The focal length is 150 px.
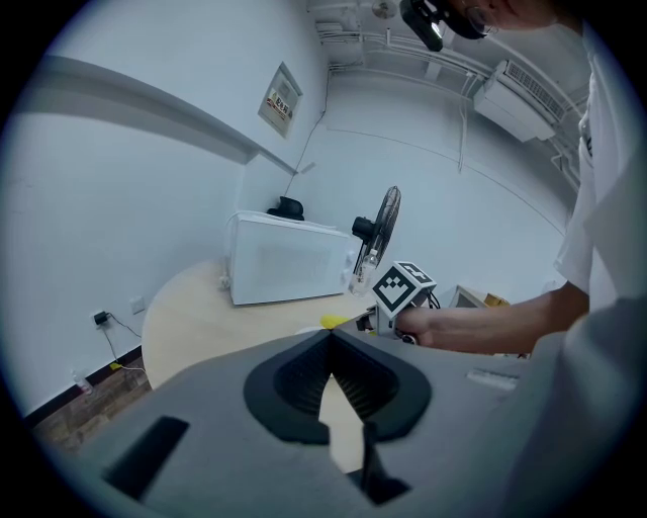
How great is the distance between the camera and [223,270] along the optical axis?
572 mm

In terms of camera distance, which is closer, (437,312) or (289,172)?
(437,312)

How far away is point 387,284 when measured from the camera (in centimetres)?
22.3

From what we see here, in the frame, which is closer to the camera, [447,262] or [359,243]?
[359,243]

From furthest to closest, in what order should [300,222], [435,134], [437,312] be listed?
[435,134] > [300,222] > [437,312]

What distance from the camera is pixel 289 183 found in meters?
1.601

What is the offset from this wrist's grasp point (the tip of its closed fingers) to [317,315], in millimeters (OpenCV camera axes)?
(-35, 139, 374)

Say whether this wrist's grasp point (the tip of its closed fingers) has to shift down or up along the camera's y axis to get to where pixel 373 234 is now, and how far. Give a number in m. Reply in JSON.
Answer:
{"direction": "up", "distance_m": 0.232}

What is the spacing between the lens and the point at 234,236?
36.2cm

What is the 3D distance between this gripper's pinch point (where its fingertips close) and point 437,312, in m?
0.188

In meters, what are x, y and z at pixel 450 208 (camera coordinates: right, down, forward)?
(1.359, -0.526, 1.358)

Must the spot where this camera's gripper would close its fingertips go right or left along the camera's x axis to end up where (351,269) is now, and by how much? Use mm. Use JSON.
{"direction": "right", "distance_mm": 97}

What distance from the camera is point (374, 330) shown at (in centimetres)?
23.6

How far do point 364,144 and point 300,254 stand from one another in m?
1.680

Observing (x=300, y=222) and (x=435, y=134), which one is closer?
(x=300, y=222)

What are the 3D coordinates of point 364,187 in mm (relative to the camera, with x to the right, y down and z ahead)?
(417, -753, 1548)

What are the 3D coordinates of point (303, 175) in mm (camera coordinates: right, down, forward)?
(-260, -956, 1657)

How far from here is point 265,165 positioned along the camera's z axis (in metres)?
1.177

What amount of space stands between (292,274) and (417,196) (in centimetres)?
161.1

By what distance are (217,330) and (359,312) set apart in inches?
18.46

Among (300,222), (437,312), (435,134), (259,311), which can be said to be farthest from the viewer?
(435,134)

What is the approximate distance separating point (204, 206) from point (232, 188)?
0.278m

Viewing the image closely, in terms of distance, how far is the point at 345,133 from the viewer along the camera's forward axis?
147.7 centimetres

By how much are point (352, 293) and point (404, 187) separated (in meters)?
1.391

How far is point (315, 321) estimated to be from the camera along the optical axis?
453mm

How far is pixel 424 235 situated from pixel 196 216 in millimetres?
2050

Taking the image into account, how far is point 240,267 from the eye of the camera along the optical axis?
0.371 meters
